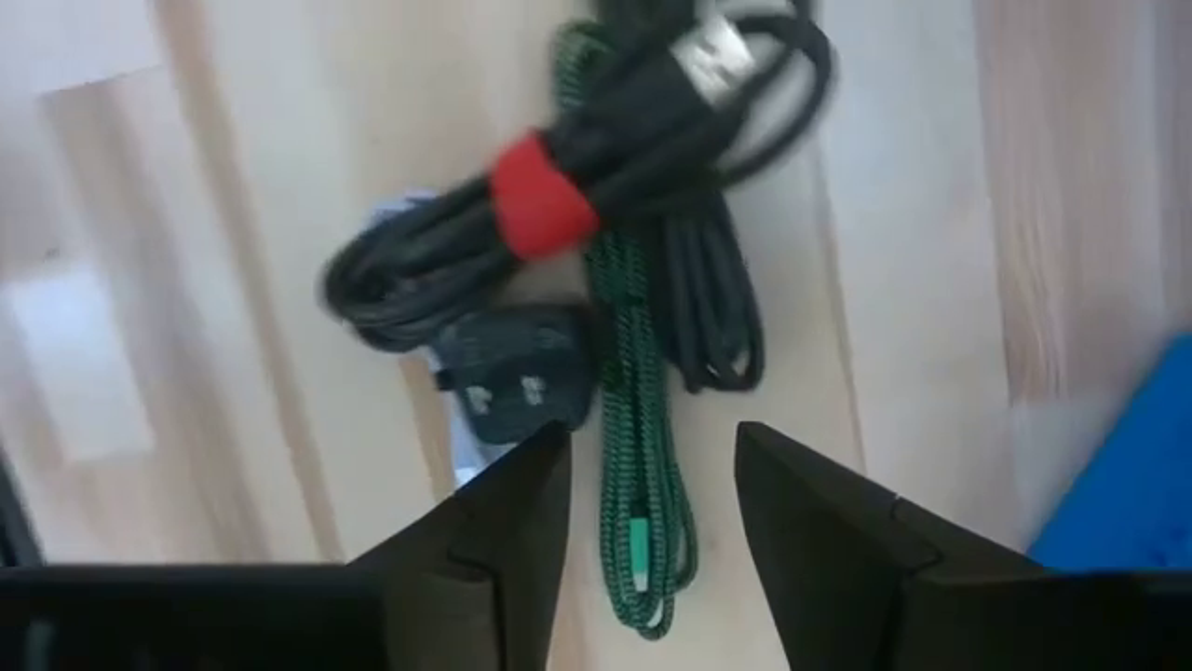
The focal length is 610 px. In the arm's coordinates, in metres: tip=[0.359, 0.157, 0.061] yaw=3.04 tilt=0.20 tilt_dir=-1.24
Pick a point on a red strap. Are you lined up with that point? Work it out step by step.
Red strap: at (539, 192)
Where the gripper would land: (654, 369)
Error right in the picture ~ -0.026 m
Error up in the picture ~ 0.046 m
Picture right, in the arm's axes = (cos(yaw), sin(yaw)) = (cos(3.04), sin(3.04)) = (-0.995, 0.101)
Picture up, in the arm's axes = (-sin(yaw), cos(yaw)) = (-0.101, -0.995)
Move = error right * picture right + error up * picture up = -0.026 * (-0.995, 0.101) + 0.046 * (-0.101, -0.995) = (0.021, -0.048) m
Goal = tip + move = (0.359, 0.157) + (0.021, -0.048) = (0.380, 0.109) m
Length of the move = sqrt(0.021**2 + (-0.048)**2) = 0.052 m
Lined up (within 0.02 m)? 0.052 >= 0.02, so no
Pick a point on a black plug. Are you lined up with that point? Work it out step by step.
Black plug: at (514, 383)
Where the gripper would land: (654, 369)
Error right in the picture ~ -0.033 m
Error up in the picture ~ 0.004 m
Picture right, in the arm's axes = (cos(yaw), sin(yaw)) = (cos(3.04), sin(3.04)) = (-0.995, 0.101)
Picture up, in the arm's axes = (-sin(yaw), cos(yaw)) = (-0.101, -0.995)
Move = error right * picture right + error up * picture up = -0.033 * (-0.995, 0.101) + 0.004 * (-0.101, -0.995) = (0.032, -0.007) m
Goal = tip + move = (0.359, 0.157) + (0.032, -0.007) = (0.391, 0.150) m
Length of the move = sqrt(0.032**2 + (-0.007)**2) = 0.033 m
Lined up (within 0.02 m)? 0.033 >= 0.02, so no
